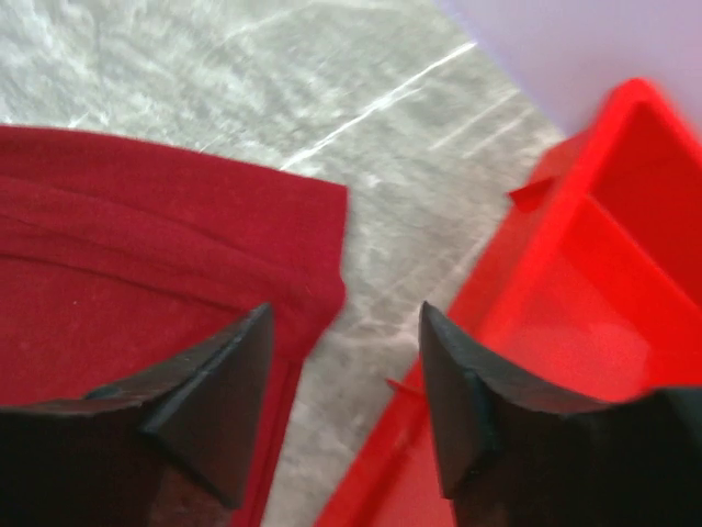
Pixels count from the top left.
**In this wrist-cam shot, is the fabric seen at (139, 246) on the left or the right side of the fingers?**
left

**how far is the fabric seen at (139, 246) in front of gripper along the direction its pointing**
4.4 cm

